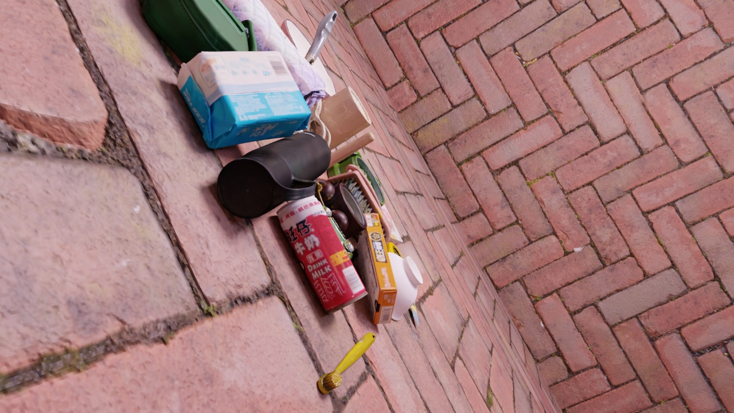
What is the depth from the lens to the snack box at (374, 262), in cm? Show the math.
Edges: (370, 213), (382, 323)
Physical span across the view ≈ 16.1 cm
Span in pixels = √((382 − 370)² + (323 − 213)²) = 111 px
Focal length ≈ 530 px
Depth = focal length × physical span ÷ span in pixels = 530 × 16.1 ÷ 111 = 76.9 cm
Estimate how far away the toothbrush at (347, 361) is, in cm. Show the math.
Edges: (319, 391), (375, 337)
Physical span across the view ≈ 8.7 cm
Span in pixels = √((375 − 319)² + (391 − 337)²) = 78 px
Depth = focal length × physical span ÷ span in pixels = 530 × 8.7 ÷ 78 = 59.1 cm
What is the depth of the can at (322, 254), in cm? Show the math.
Edges: (294, 200), (348, 304)
Physical span across the view ≈ 13.6 cm
Span in pixels = √((348 − 294)² + (304 − 200)²) = 117 px
Depth = focal length × physical span ÷ span in pixels = 530 × 13.6 ÷ 117 = 61.6 cm
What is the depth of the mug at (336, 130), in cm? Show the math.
Edges: (325, 99), (355, 152)
Physical span across the view ≈ 10.7 cm
Span in pixels = √((355 − 325)² + (152 − 99)²) = 61 px
Depth = focal length × physical span ÷ span in pixels = 530 × 10.7 ÷ 61 = 93.0 cm
